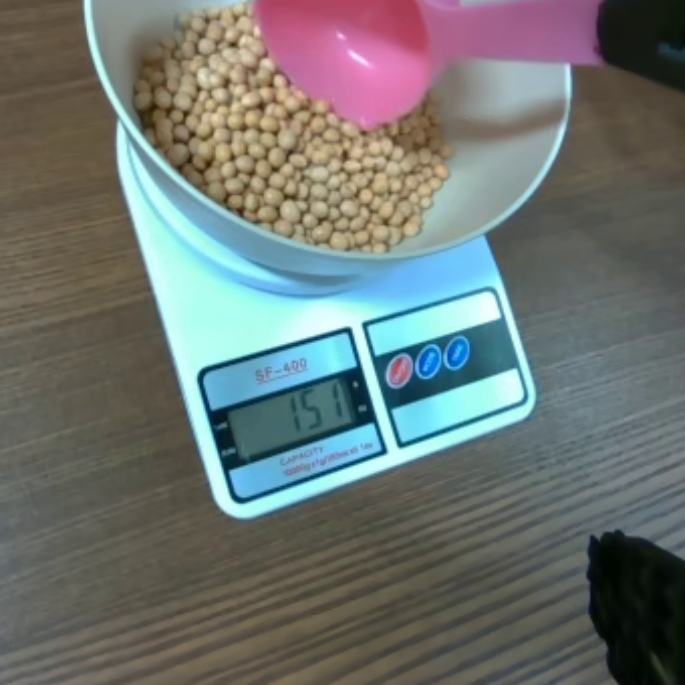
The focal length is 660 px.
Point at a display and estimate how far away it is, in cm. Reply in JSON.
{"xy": [295, 416], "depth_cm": 26.7}
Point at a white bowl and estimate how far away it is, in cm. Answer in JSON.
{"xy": [506, 99], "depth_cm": 25.7}
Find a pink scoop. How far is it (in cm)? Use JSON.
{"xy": [367, 29], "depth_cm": 23.7}
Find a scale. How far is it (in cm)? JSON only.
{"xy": [349, 373], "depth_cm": 27.5}
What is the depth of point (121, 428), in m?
0.267
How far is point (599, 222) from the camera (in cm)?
34.7
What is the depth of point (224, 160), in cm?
23.6
